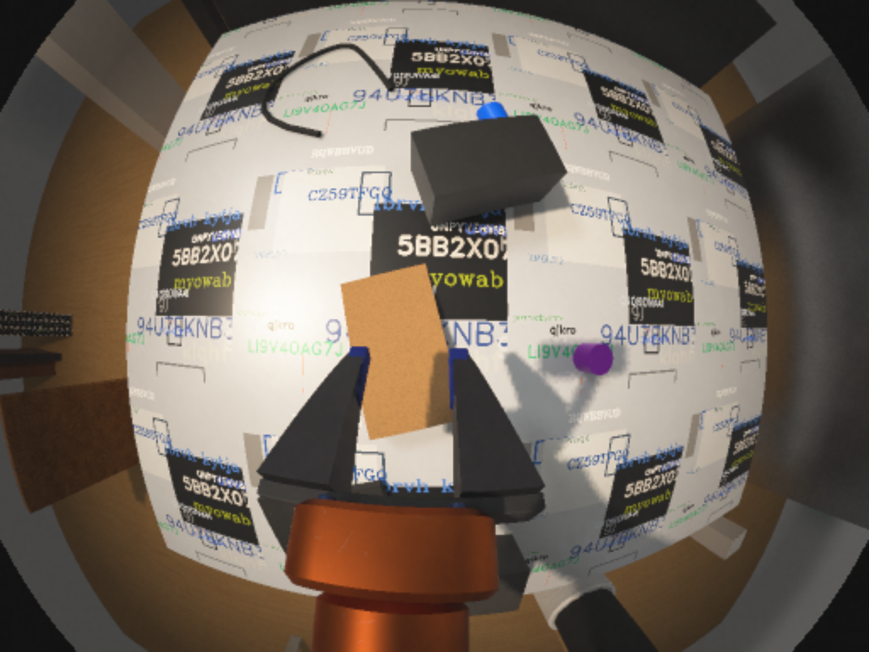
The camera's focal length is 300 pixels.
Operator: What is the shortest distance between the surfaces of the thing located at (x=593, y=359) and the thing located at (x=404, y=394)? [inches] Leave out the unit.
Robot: 4.0
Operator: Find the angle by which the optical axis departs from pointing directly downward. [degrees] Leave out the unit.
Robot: 4
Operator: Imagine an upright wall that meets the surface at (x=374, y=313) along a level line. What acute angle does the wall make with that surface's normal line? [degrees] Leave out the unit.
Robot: 14
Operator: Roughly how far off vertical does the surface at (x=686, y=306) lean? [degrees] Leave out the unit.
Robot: 90
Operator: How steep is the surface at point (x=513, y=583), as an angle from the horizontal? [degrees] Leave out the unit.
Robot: 0
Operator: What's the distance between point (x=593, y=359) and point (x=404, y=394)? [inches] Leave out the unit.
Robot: 5.6
